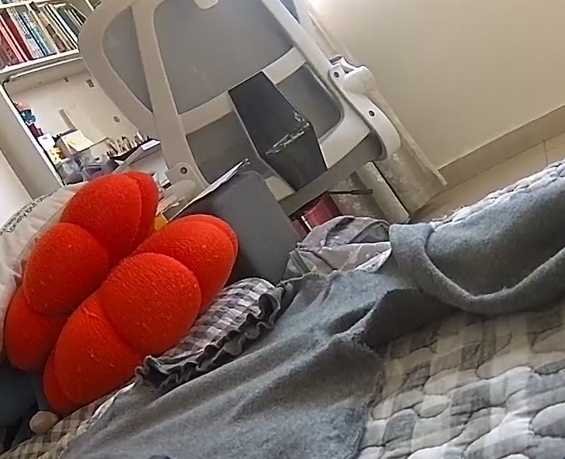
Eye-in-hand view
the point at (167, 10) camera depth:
109.1cm
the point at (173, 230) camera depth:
79.3cm
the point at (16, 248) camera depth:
83.9cm
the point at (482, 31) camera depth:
204.1cm
